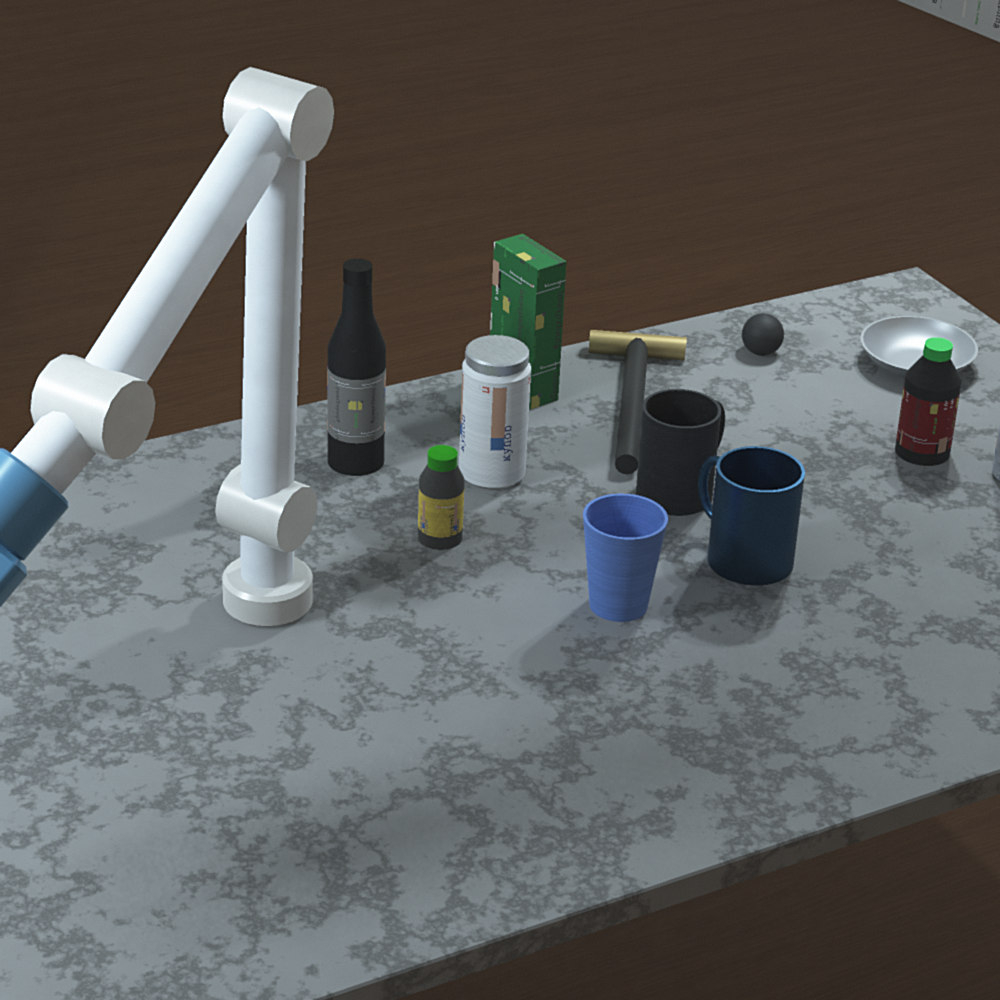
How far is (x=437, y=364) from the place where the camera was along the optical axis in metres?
4.17

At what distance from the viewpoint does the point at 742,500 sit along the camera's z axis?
94.21 inches

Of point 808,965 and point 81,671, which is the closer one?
point 81,671

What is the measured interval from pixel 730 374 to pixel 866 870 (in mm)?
706

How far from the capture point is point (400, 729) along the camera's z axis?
2.22 meters

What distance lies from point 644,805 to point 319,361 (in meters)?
2.12

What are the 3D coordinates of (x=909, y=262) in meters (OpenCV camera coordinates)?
(0.757, -0.439, 4.565)

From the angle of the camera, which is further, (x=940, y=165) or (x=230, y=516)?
(x=940, y=165)

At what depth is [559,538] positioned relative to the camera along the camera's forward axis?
8.198ft

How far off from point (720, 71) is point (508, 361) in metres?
2.96

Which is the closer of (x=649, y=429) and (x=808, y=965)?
(x=649, y=429)

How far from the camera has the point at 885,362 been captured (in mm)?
2781

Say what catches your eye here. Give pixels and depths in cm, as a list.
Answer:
- jar [494, 412]: 251.7 cm
- cup [622, 553]: 232.4 cm

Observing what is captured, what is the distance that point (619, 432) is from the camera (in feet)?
8.68

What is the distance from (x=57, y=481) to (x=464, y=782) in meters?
0.48

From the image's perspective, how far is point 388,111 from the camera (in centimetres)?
506.2

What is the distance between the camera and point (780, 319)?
292.1 cm

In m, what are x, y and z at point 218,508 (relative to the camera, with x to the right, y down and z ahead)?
(-0.263, 0.008, 2.311)
